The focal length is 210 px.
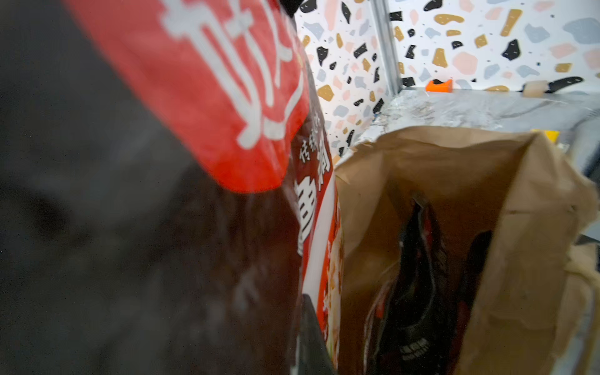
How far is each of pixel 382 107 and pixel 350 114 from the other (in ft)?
0.500

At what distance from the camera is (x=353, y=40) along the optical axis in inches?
23.62

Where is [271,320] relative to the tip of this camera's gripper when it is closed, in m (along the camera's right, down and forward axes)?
(-0.007, -0.015, -0.036)

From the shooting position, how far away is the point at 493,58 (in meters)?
0.499

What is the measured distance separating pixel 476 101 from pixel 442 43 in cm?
17.0

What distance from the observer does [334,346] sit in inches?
5.49

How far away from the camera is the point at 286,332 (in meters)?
0.071

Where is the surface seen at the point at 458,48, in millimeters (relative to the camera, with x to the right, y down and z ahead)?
(417, -328, 535)

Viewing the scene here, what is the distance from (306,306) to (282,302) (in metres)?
0.024

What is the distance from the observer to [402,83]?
721mm

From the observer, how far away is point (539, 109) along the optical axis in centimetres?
43.5

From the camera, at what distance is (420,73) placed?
65.4 cm

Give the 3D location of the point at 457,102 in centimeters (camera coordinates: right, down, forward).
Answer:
(42.8, -20.6, 55.2)

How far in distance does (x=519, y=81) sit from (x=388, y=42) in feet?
1.101

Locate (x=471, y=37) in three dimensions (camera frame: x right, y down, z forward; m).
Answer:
(0.421, -0.331, 0.501)

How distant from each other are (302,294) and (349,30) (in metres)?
0.686

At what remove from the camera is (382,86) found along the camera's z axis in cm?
71.6

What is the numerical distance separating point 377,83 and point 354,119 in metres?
0.135

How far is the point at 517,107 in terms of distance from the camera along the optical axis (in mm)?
463
